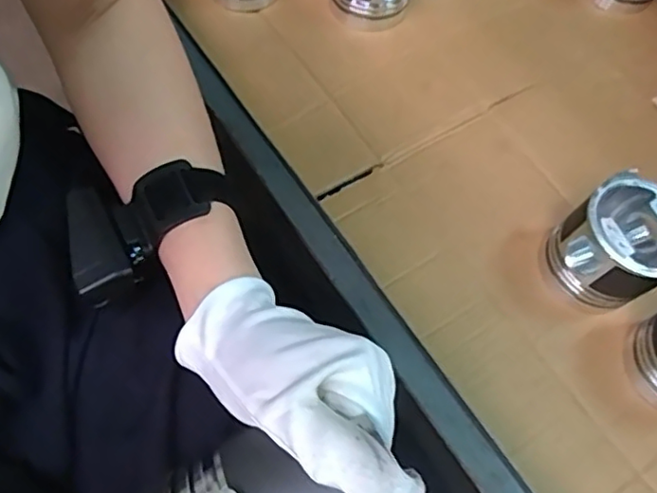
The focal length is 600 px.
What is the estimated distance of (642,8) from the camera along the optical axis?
0.840 meters

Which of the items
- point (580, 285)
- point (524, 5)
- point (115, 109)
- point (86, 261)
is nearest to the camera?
point (86, 261)

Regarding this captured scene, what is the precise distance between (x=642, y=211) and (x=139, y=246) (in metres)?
0.491

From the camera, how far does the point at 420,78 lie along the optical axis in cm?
73.0

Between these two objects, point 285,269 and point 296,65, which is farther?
point 296,65

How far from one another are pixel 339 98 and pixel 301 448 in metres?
0.556

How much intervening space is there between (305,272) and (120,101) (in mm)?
146

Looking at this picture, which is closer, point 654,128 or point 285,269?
point 285,269

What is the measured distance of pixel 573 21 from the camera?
844mm

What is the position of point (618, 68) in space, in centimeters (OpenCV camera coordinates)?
(36.1, -22.4, 81.5)

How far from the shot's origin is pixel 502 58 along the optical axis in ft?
2.547

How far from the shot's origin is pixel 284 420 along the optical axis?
0.775 ft

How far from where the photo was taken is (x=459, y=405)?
1.091ft

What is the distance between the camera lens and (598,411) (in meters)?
0.594

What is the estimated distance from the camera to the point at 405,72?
73.4cm

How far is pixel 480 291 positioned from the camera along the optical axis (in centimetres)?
62.6

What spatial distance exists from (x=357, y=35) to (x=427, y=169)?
214 millimetres

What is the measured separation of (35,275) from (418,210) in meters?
0.417

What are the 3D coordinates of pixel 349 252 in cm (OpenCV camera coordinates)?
(1.1, 0.4, 36.6)

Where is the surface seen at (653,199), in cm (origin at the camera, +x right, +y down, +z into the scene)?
(29.3, -4.2, 59.0)

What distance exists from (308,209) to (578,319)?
366 millimetres

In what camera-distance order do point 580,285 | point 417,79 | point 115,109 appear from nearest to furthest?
point 115,109 < point 580,285 < point 417,79

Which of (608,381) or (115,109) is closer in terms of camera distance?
(115,109)
